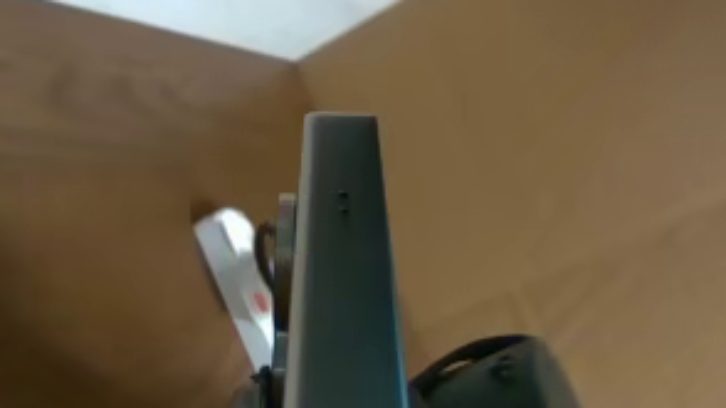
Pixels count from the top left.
How far does point (x=137, y=181) lie from the point of view of this shot?
About 66.4 centimeters.
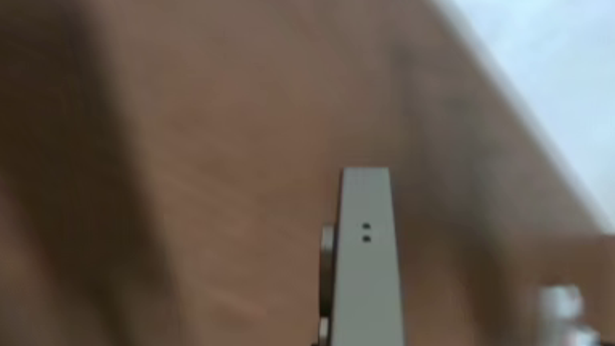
How far does point (x=272, y=111) lie from the point of view of this shot?
About 34.3 centimeters.
